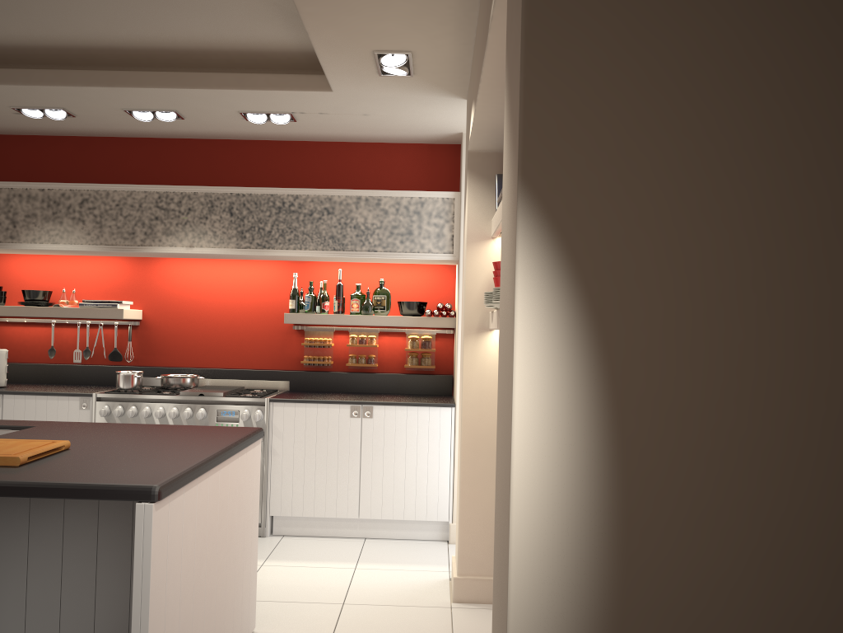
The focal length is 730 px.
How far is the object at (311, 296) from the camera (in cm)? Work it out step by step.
Edges: (310, 281), (310, 313)
Real size ≈ 25.9 cm
Size in the image = 313 - 281 = 32 px
Distance from the camera = focal length * real size / size in the image = 730 * 25.9 / 32 = 590.8 cm
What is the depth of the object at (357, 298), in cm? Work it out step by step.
Edges: (358, 282), (357, 314)
Real size ≈ 26.1 cm
Size in the image = sqrt((358 - 357)^2 + (314 - 282)^2) = 32 px
Distance from the camera = focal length * real size / size in the image = 730 * 26.1 / 32 = 595.4 cm
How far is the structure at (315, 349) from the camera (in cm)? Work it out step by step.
Edges: (317, 326), (317, 367)
Real size ≈ 33.9 cm
Size in the image = 367 - 326 = 41 px
Distance from the camera = focal length * real size / size in the image = 730 * 33.9 / 41 = 603.6 cm
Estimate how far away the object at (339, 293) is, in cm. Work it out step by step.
Edges: (339, 268), (339, 314)
Real size ≈ 37.0 cm
Size in the image = 314 - 268 = 46 px
Distance from the camera = focal length * real size / size in the image = 730 * 37.0 / 46 = 587.2 cm
